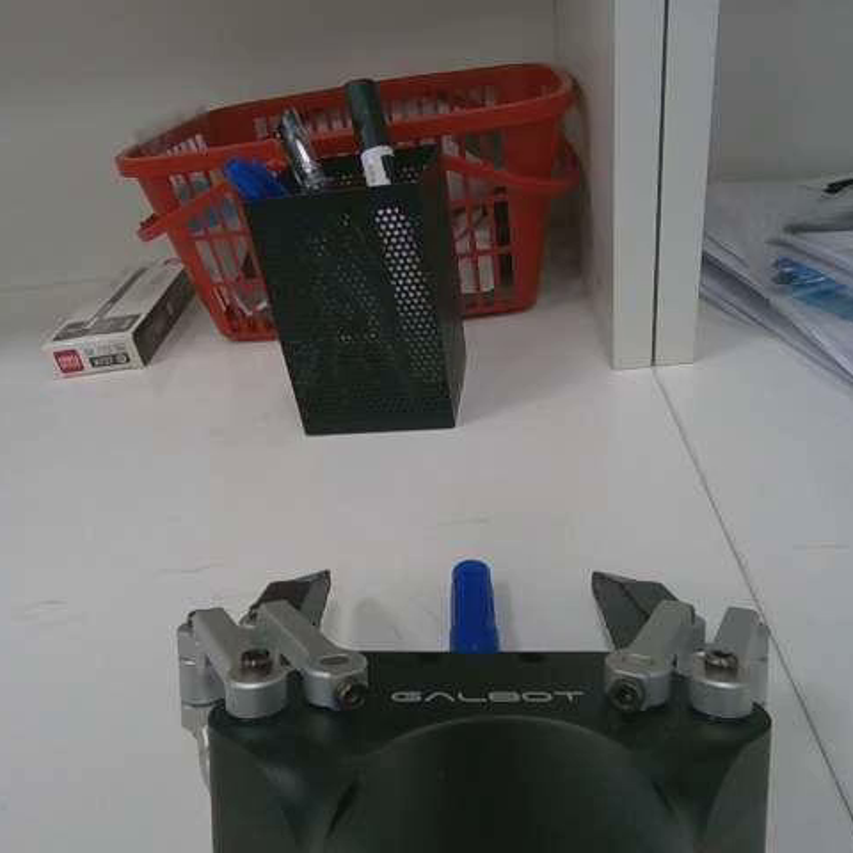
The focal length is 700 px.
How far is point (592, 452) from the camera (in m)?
0.279
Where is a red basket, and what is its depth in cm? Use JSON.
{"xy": [494, 119], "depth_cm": 32.2}
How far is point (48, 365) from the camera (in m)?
0.432
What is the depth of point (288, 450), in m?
0.312
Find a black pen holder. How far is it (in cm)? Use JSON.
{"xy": [356, 256], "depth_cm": 26.8}
